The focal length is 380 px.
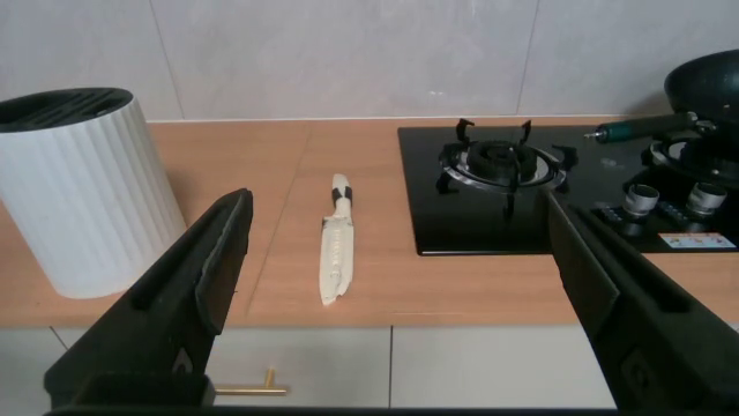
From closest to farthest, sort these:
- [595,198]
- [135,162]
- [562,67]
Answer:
1. [135,162]
2. [595,198]
3. [562,67]

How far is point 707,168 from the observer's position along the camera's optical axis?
0.578 meters

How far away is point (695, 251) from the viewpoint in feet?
1.618

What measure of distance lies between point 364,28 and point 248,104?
318 mm

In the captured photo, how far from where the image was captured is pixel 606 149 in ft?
2.401

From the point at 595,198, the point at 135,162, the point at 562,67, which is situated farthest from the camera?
the point at 562,67

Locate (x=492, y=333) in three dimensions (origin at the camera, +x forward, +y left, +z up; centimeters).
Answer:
(44.8, -14.8, -14.9)

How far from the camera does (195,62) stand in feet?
2.737

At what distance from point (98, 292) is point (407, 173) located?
0.463 m

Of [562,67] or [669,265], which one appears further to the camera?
[562,67]

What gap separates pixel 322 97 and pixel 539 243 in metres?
0.587

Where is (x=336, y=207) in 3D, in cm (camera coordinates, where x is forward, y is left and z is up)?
(54.9, 4.6, 0.1)

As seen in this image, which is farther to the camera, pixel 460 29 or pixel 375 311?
pixel 460 29

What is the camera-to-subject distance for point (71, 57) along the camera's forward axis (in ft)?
2.718

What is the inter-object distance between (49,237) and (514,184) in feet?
1.986

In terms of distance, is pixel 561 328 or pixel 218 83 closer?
pixel 561 328

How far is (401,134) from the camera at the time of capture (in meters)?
0.798

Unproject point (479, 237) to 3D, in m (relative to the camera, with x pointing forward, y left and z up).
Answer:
(0.513, -0.151, -0.039)

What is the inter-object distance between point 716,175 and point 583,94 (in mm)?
389

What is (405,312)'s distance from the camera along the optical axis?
412 millimetres

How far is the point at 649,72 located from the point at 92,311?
3.687 feet

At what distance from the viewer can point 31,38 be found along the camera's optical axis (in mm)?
807

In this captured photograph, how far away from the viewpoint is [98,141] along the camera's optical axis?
1.165 feet
